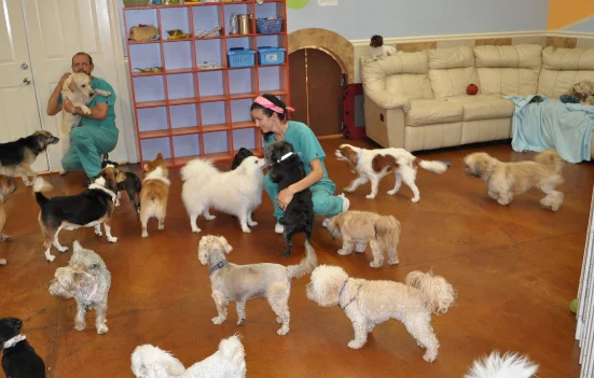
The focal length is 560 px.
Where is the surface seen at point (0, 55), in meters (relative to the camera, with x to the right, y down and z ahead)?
(-3.23, -1.46, 6.01)

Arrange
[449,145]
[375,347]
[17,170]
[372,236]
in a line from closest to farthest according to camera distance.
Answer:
1. [375,347]
2. [372,236]
3. [17,170]
4. [449,145]

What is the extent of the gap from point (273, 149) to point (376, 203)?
58.7 inches

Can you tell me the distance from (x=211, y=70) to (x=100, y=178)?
2.62m

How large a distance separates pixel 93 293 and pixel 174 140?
13.0 feet

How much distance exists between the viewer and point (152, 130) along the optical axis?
6638mm

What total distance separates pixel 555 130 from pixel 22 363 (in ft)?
19.1

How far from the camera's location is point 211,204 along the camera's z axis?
452 centimetres

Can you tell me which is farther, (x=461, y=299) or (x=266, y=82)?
(x=266, y=82)

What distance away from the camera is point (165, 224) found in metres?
4.78

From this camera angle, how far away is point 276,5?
6595mm

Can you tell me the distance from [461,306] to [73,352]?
2.23 metres

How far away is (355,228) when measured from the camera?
12.4ft

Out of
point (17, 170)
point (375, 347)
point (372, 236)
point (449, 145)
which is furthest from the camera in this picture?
point (449, 145)

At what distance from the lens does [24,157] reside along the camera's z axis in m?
5.63

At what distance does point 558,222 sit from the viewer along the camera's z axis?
14.8 ft

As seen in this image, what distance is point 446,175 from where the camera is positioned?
5.86 metres

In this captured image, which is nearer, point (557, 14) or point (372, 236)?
point (372, 236)

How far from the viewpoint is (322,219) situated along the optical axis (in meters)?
4.83

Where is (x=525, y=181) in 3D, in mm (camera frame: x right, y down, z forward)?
(1946, -64, 4775)

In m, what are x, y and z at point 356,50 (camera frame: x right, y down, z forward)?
(0.76, -1.78, 7.13)

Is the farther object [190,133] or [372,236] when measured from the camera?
[190,133]

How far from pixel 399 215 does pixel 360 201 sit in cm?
45
